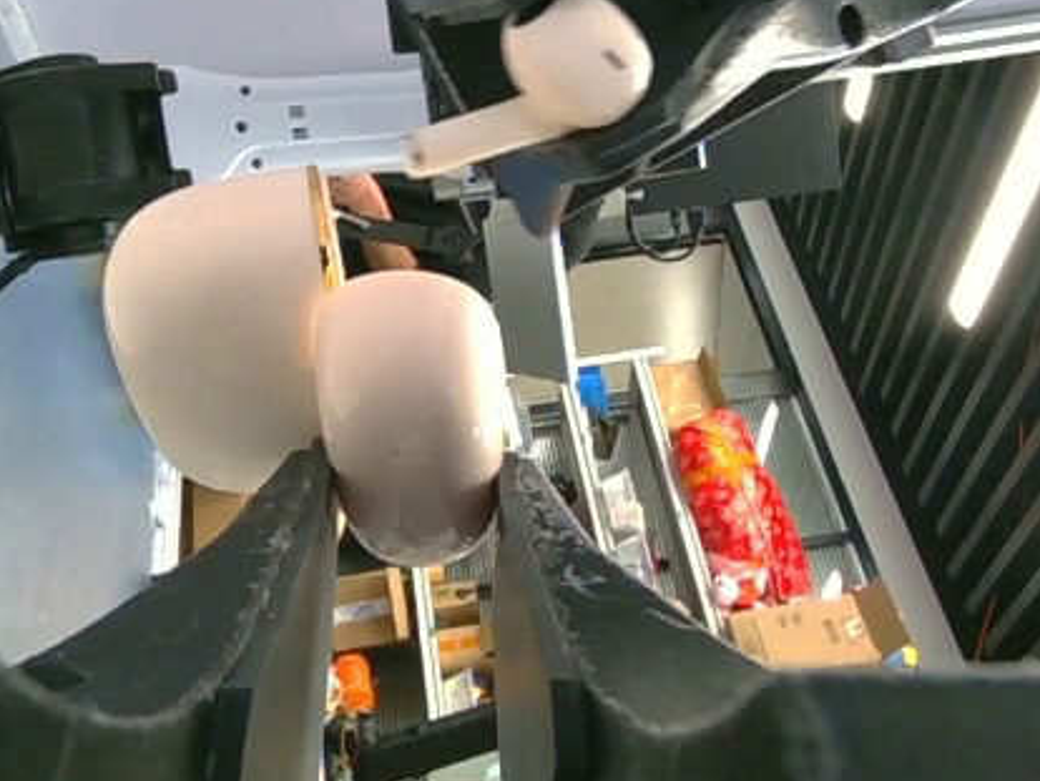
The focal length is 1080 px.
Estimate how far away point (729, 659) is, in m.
0.079
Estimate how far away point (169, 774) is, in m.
0.052
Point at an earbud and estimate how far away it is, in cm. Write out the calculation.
Position in the image: (579, 61)
Endpoints: (407, 157), (636, 27)
Apparent span = √((636 − 407)² + (157 − 27)²) = 263 px
Actual span ≈ 3.3 cm
Depth = focal length × actual span ÷ apparent span = 1080 × 3.3 ÷ 263 = 13.6 cm
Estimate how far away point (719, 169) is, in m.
1.042
